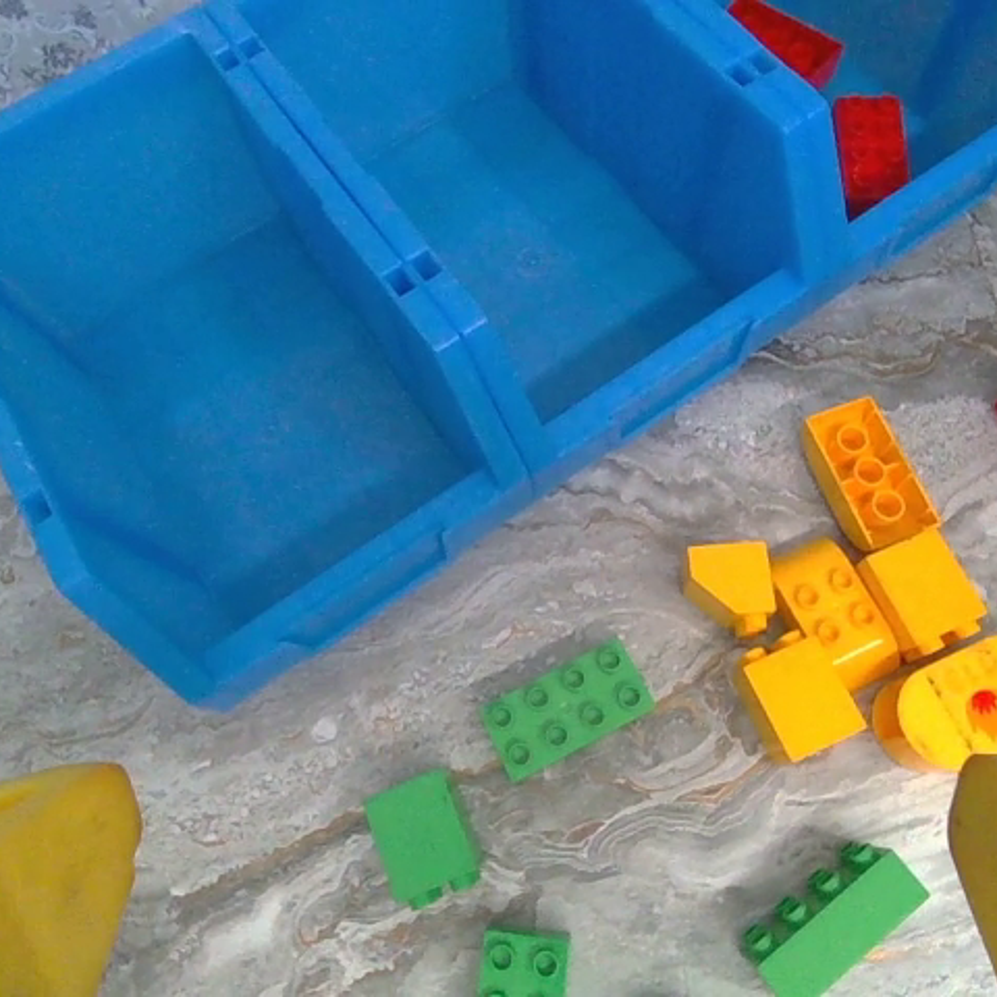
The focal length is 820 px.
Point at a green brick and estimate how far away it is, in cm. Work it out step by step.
Position in the image: (563, 709)
Edges: (495, 747), (638, 671)
Apparent span = √((638 - 495)² + (747 - 671)²) = 162 px
Actual span ≈ 6.4 cm
Depth = focal length · actual span / apparent span = 820 · 6.4 / 162 = 32.4 cm
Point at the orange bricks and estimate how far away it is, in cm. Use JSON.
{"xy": [850, 603], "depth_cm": 32.6}
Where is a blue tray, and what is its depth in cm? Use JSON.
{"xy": [478, 426], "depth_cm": 29.6}
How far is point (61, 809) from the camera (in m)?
0.080
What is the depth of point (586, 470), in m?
0.376
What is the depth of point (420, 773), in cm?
33.5
